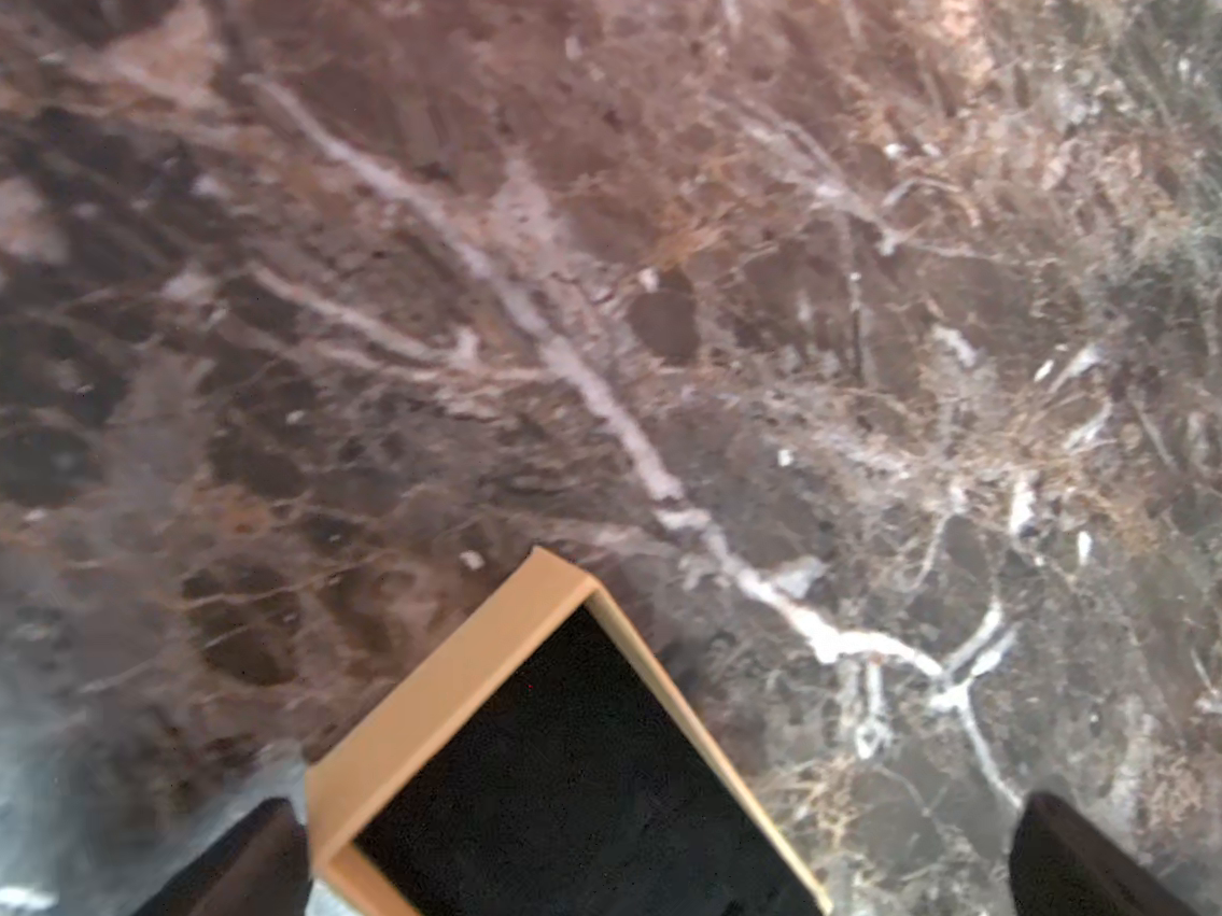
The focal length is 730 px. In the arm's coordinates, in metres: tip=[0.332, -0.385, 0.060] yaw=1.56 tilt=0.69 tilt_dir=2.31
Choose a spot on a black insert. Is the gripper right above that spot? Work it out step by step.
Black insert: pixel (580, 857)
Going straight down, the gripper lands at: (585, 768)
Gap right in the picture ≈ -0.001 m
Gap up in the picture ≈ -0.012 m
Picture right, in the arm's axes = (cos(yaw), sin(yaw)) = (cos(1.56), sin(1.56)) = (0.011, 1.000)
Picture up, in the arm's axes = (-sin(yaw), cos(yaw)) = (-1.000, 0.011)
Move = gap right × picture right + gap up × picture up = -0.001 × (0.011, 1.000) + (-0.012) × (-1.000, 0.011) = (0.012, -0.001) m
New position = tip + move = (0.332, -0.385) + (0.012, -0.001) = (0.344, -0.386) m
Length of the move = √(0.012² + (-0.001)²) = 0.012 m
Lined up (within 0.02 m)? 0.012 < 0.02, so yes
